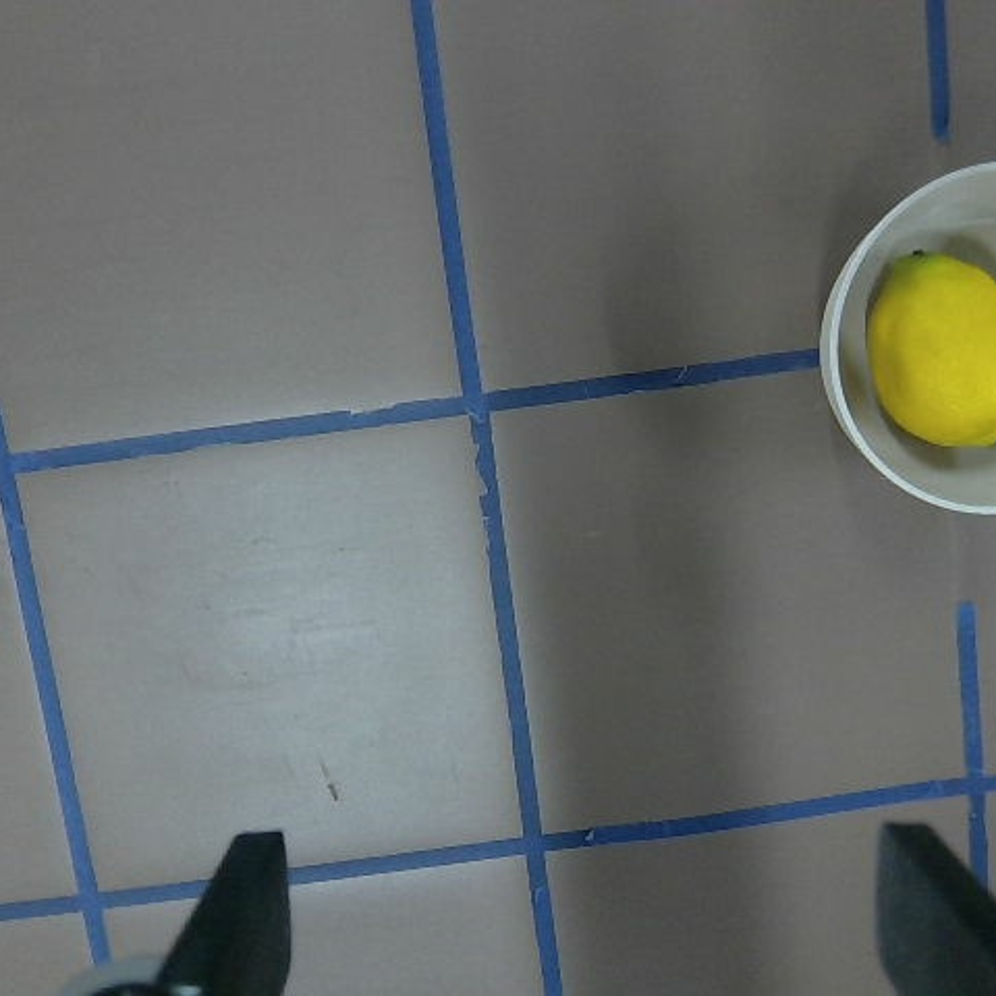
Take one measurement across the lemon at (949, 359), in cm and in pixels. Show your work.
Real size ≈ 8.7 cm
Edges: (949, 256), (949, 447)
Apparent size = 447 − 256 = 191 px
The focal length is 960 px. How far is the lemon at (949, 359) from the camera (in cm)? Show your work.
Depth = focal length × real size ÷ apparent size = 960 × 8.7 ÷ 191 = 43.7 cm
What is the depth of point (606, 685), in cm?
50.7
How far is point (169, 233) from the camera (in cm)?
46.6
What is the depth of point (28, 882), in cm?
51.7
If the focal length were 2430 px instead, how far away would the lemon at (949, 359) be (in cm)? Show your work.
Depth = focal length × real size ÷ apparent size = 2430 × 8.7 ÷ 191 = 110.7 cm
